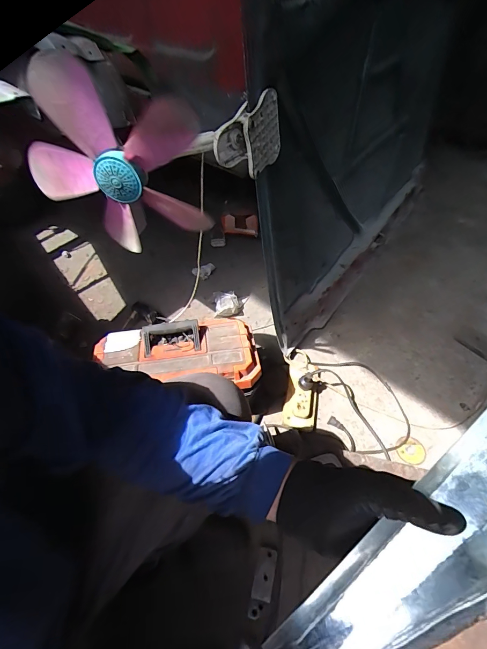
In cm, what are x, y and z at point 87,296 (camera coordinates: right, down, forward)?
(-55.1, -9.7, 117.6)

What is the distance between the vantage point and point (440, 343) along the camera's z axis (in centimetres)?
104.7

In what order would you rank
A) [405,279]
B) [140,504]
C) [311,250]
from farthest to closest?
[405,279], [311,250], [140,504]

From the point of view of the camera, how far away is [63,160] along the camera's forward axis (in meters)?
0.502

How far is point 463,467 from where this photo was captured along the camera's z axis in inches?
12.31

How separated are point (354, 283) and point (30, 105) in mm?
1033

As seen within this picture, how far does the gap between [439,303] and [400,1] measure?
86.6 centimetres

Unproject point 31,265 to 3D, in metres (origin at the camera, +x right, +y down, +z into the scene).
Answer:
(-0.763, -0.211, 1.201)

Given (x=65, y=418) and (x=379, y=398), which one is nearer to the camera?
(x=65, y=418)

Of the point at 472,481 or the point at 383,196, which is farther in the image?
the point at 383,196

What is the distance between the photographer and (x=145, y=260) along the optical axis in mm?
1247

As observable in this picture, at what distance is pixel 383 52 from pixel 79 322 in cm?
117.3

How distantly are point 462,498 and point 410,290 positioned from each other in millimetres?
1031

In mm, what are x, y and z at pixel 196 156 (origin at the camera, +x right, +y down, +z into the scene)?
(-80, -282, 563)

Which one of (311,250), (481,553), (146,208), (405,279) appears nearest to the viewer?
(481,553)

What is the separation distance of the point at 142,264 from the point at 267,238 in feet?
2.254

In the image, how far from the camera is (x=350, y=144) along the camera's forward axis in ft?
3.048

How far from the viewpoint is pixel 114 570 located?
39.2cm

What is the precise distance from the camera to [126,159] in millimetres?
465

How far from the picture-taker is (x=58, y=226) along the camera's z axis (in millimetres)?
1361

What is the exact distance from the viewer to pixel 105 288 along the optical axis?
119.6 cm

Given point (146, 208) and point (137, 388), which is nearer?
point (137, 388)

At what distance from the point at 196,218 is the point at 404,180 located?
1259 mm
